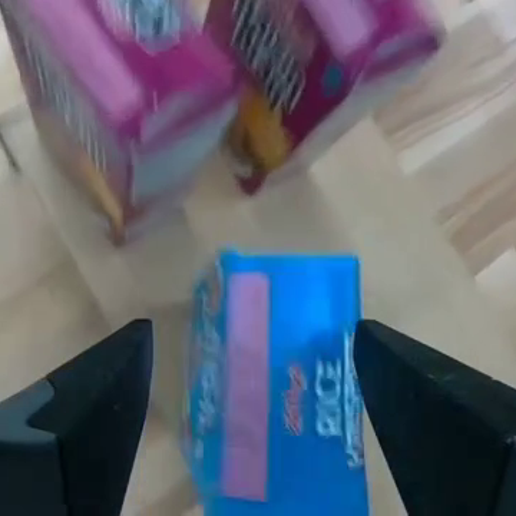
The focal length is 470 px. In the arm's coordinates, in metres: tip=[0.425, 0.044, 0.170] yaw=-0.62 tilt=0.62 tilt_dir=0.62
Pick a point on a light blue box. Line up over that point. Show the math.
Light blue box: pixel (280, 379)
Going straight down, the gripper lands at: (249, 345)
Gap right in the image ≈ 0.007 m
Gap up in the image ≈ -0.008 m
Image right, in the arm's axes = (cos(yaw), sin(yaw)) = (cos(-0.62), sin(-0.62)) = (0.814, -0.581)
Image up, in the arm's axes = (-sin(yaw), cos(yaw)) = (0.581, 0.814)
Move = gap right × image right + gap up × image up = 0.007 × (0.814, -0.581) + (-0.008) × (0.581, 0.814) = (0.001, -0.011) m
Target = tip + move = (0.425, 0.044) + (0.001, -0.011) = (0.426, 0.033) m
Distance to move = √(0.001² + (-0.011)²) = 0.011 m
Lined up already (within 0.02 m)? 0.011 < 0.02, so yes
